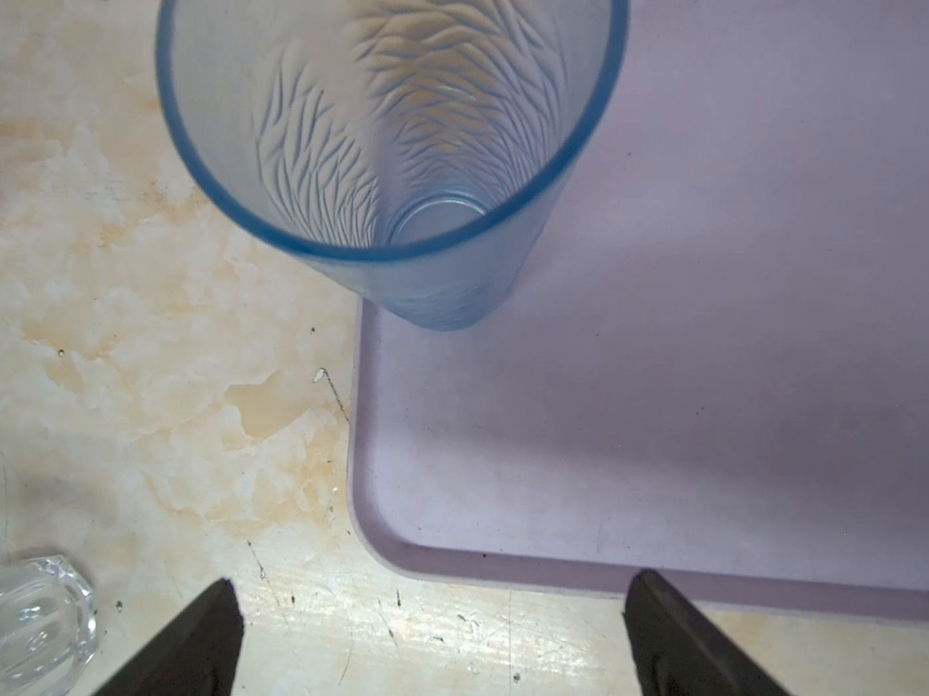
The Euclidean distance from the gripper fingertips to the lavender tray at (778, 380) is 18.2 centimeters.
